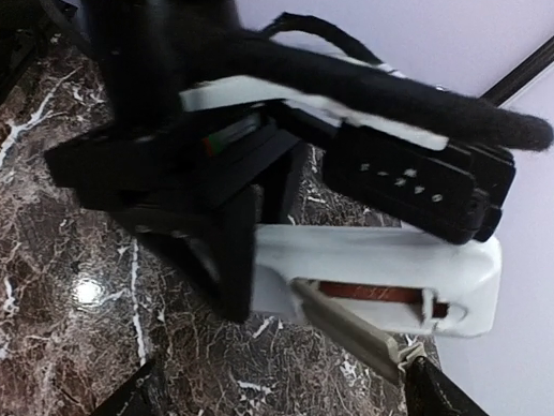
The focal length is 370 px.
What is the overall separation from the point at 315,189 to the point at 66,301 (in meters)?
0.416

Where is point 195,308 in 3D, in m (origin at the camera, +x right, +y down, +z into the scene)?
(-0.079, 0.097, 0.341)

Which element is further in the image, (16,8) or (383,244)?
(16,8)

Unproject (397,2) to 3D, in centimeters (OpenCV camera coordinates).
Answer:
(18.8, -32.1, 49.2)

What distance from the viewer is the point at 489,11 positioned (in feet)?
1.641

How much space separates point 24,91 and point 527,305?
768mm

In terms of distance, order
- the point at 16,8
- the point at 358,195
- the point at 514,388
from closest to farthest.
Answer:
the point at 358,195
the point at 16,8
the point at 514,388

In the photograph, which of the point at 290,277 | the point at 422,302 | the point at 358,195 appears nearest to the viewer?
the point at 358,195

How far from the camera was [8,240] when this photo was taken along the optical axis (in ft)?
0.823

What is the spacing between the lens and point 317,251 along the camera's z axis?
13.9cm

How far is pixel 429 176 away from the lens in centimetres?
8.9

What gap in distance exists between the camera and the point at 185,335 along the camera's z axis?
318 millimetres

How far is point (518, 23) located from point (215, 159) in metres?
0.699

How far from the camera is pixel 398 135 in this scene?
8.7 centimetres

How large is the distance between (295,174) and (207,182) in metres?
0.063

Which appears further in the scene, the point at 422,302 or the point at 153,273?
the point at 153,273

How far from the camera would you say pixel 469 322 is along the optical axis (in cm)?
12.1

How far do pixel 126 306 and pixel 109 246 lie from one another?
0.192ft

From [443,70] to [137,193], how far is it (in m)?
0.652

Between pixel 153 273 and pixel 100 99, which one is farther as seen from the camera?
pixel 100 99

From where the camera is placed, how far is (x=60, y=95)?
359 millimetres

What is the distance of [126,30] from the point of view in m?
0.099

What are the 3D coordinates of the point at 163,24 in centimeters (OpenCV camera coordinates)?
(-3.5, -5.5, 9.8)
